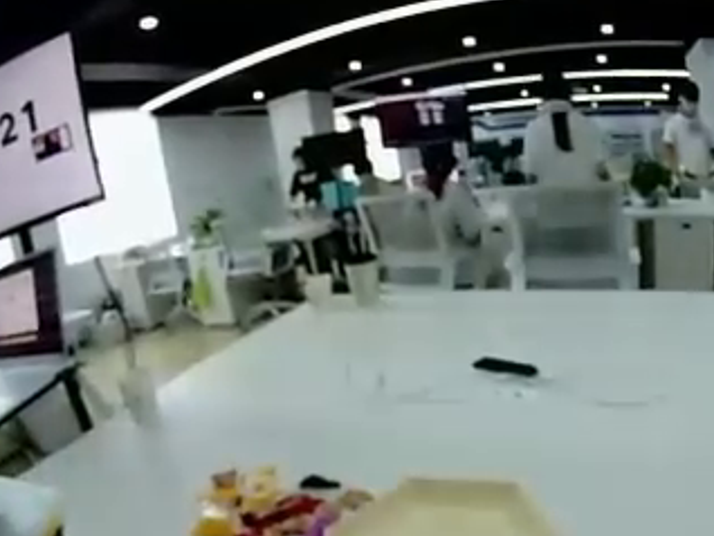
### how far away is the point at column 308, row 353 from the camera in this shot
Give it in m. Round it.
1.0 m

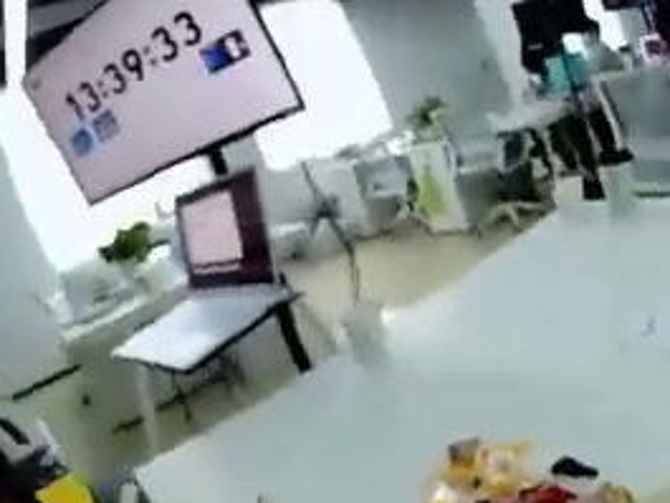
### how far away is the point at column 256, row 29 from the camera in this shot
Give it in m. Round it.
0.8 m

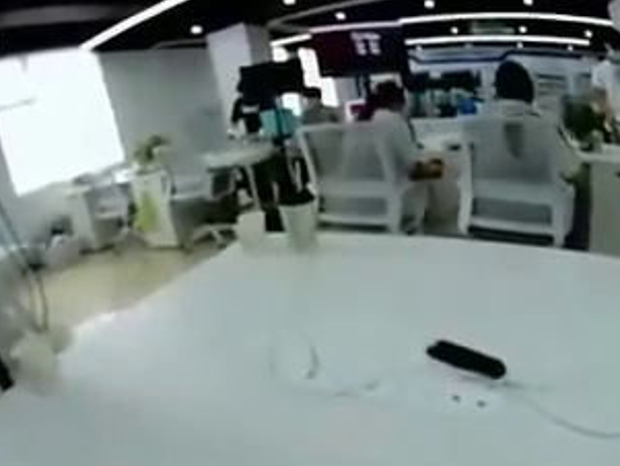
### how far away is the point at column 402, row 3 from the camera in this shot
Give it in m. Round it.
5.7 m

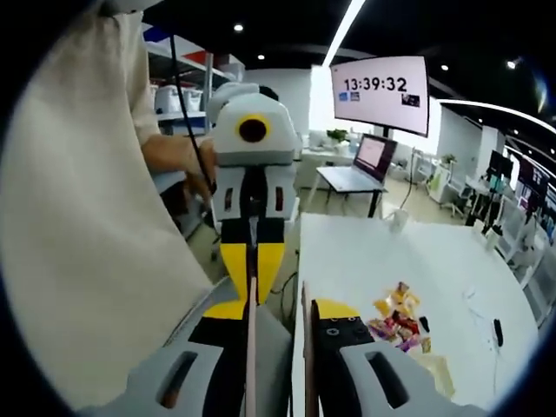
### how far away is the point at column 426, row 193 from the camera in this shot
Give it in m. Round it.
3.2 m

